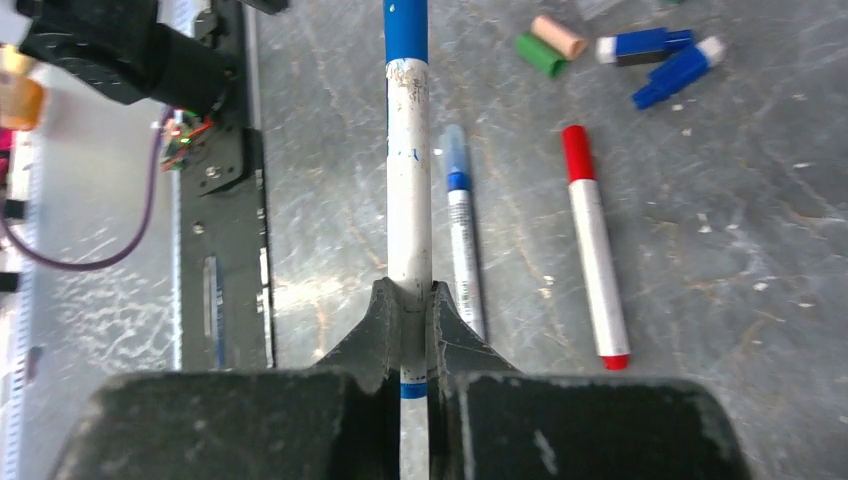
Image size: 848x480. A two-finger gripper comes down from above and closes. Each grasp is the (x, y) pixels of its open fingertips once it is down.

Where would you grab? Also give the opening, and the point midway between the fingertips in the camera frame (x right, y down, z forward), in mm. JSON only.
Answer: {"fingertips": [[536, 248], [660, 234]], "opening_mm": 59, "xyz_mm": [87, 0, 216]}

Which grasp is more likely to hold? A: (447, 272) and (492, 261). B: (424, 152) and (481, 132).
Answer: A

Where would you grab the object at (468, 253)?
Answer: [[427, 235], [503, 189]]

